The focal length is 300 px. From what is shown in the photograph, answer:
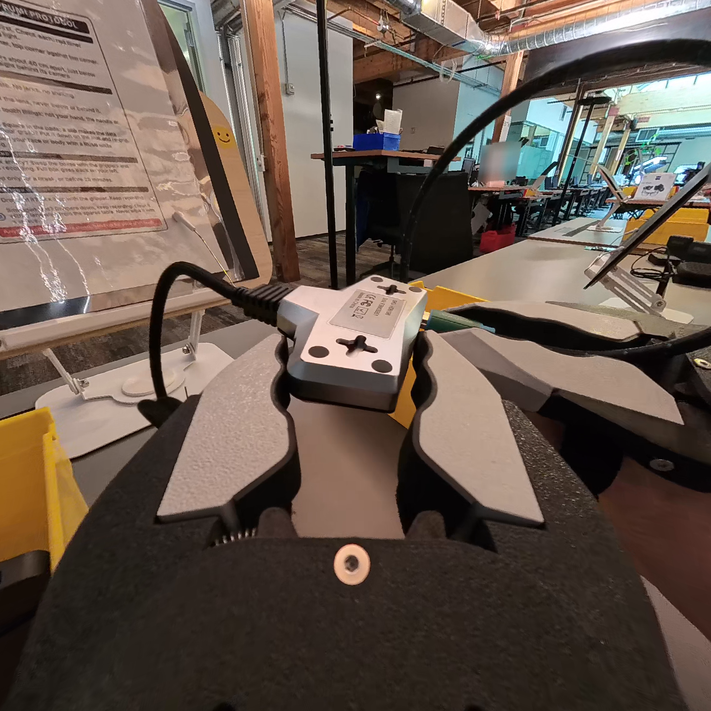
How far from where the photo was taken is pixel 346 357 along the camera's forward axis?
0.336 ft

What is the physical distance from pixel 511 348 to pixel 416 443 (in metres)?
0.07

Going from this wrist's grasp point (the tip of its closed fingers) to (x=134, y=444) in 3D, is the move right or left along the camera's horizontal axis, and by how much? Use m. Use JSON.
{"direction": "left", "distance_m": 0.238}

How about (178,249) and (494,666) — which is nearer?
(494,666)

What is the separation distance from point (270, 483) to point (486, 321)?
133mm

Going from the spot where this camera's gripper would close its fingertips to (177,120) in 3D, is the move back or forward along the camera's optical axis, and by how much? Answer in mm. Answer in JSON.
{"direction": "forward", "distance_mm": 171}

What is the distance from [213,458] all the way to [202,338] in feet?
1.74

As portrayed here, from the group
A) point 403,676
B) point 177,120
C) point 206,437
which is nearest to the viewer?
point 403,676

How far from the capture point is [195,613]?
0.04 meters

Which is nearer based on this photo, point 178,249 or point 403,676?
point 403,676

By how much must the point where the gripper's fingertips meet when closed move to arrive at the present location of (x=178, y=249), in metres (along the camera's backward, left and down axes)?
(-0.177, 0.189, -0.105)

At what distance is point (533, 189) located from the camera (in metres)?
4.50

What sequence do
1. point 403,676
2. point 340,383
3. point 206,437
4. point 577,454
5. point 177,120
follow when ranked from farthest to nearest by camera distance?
point 177,120 → point 577,454 → point 340,383 → point 206,437 → point 403,676

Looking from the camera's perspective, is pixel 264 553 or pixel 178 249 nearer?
pixel 264 553

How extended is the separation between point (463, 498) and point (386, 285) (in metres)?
0.11

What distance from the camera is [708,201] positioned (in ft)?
8.95

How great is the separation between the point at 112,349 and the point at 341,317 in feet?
7.93

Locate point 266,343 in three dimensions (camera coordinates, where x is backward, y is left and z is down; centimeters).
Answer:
(-11.6, 3.5, -0.5)

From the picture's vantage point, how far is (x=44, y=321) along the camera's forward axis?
244mm

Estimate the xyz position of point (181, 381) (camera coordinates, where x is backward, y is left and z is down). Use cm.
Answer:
(-41.0, 23.9, 3.5)

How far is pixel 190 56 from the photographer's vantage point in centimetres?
311.6

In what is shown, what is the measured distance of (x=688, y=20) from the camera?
3.74 metres

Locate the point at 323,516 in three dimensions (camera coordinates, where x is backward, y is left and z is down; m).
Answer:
(-0.257, 0.028, 0.139)

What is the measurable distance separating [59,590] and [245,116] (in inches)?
200.51

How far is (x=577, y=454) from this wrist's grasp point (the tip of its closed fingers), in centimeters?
10.7

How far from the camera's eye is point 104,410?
0.36 metres

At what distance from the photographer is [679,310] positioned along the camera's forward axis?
0.76 metres
